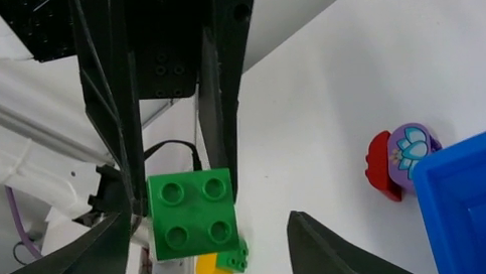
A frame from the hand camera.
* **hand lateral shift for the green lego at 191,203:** Left by 0.6 cm.
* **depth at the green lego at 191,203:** 14.7 cm.
